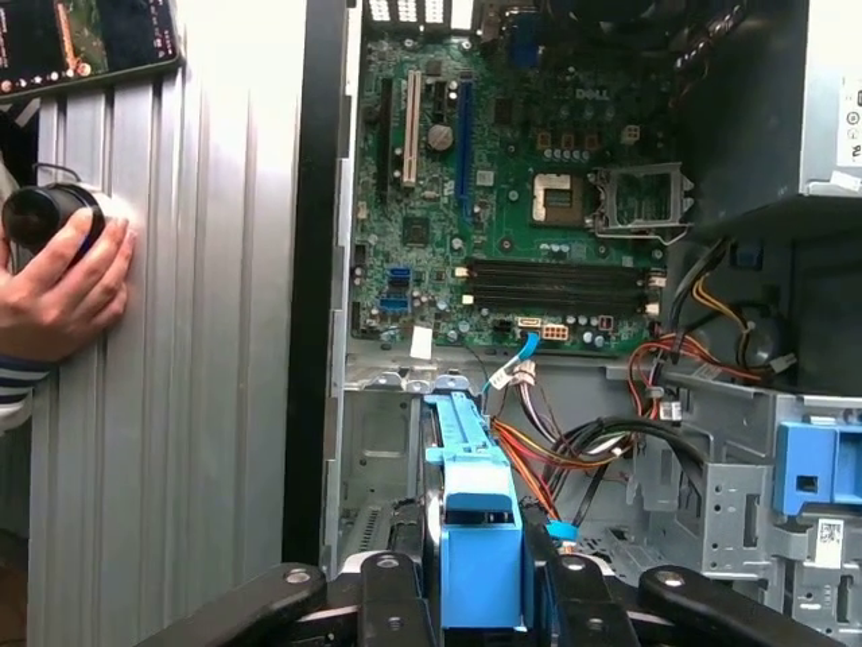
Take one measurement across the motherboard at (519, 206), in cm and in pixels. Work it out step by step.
True span ≈ 23.0 cm
Edges: (511, 345), (529, 51)
Span in the image = √((529 - 511)² + (345 - 51)²) = 295 px
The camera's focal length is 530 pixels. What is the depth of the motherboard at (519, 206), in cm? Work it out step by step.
Distance from the camera = focal length · true span / span in the image = 530 · 23.0 / 295 = 41.3 cm
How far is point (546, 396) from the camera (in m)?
0.432
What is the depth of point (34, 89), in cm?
43.1
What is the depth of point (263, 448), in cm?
43.8
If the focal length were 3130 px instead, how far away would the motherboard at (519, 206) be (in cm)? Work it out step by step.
Distance from the camera = focal length · true span / span in the image = 3130 · 23.0 / 295 = 244.0 cm
